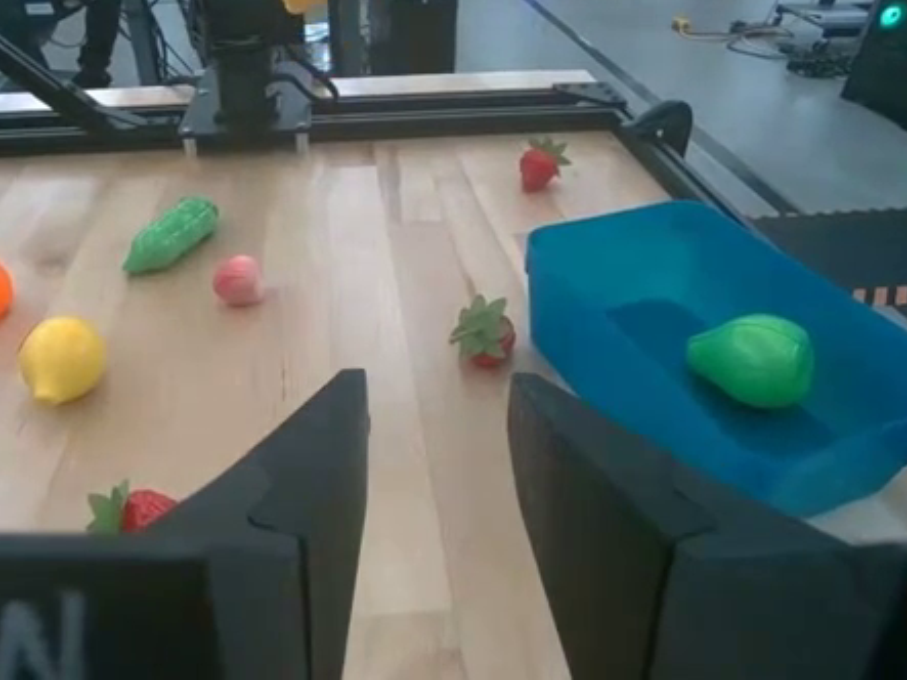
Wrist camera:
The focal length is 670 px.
1. Please tell me the depth of the pink ball seen at (238, 279) as seen from the camera. [inches]
around 17.0 inches
2. What's the sideways correction so the jaws line up with the pink ball seen at (238, 279)? [inches]
3.9 inches to the left
3. What lateral correction lines the TCP up with the blue tupperware seen at (648, 273)? [inches]
6.5 inches to the right
4. Does the TCP fall short of the blue tupperware seen at (648, 273) after 30 inches along its heading?
nope
